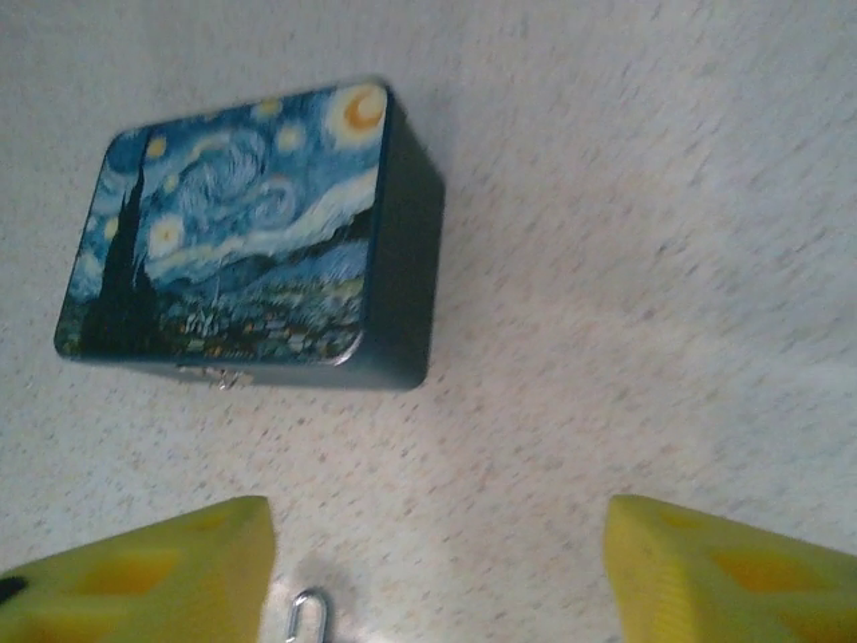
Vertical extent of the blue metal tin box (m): 0.076
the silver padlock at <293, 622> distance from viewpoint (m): 0.250
